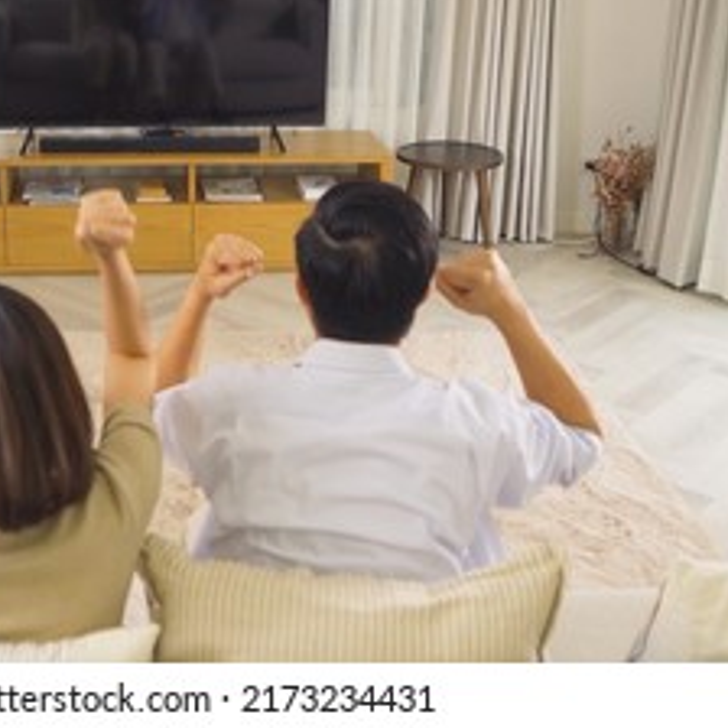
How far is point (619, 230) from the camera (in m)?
5.12
